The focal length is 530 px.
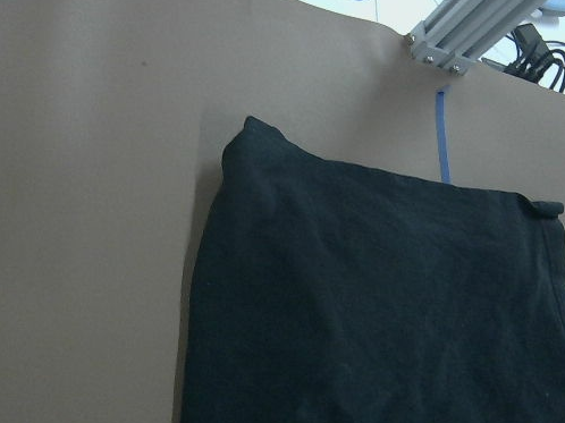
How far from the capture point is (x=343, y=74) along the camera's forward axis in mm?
478

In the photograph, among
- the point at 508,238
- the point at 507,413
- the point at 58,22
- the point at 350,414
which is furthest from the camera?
the point at 508,238

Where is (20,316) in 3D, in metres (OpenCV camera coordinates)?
(-0.150, 0.061, 0.304)

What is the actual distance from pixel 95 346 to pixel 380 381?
195 mm

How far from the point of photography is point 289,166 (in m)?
0.409

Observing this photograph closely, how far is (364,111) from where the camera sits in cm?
47.3

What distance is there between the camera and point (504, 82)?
56.8 cm

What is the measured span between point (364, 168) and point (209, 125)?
135 millimetres

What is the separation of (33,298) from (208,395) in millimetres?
119

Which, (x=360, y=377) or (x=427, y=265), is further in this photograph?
(x=427, y=265)

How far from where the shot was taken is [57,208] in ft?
1.098

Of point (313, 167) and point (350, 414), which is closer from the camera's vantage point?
point (350, 414)

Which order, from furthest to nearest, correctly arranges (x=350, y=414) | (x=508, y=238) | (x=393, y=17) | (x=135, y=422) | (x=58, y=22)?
1. (x=393, y=17)
2. (x=508, y=238)
3. (x=58, y=22)
4. (x=350, y=414)
5. (x=135, y=422)

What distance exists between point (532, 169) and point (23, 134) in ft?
1.530

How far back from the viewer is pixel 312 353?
35.9 cm

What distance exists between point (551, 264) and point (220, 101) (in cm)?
34.1

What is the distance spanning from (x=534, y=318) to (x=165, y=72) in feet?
1.221

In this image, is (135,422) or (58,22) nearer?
(135,422)

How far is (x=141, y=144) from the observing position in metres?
0.375

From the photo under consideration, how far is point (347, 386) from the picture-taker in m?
0.363

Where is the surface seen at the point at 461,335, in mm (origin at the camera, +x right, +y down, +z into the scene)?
(143, 99, 421)

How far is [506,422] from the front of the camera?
1.332ft

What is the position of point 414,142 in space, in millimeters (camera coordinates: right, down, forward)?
(122, -64, 485)
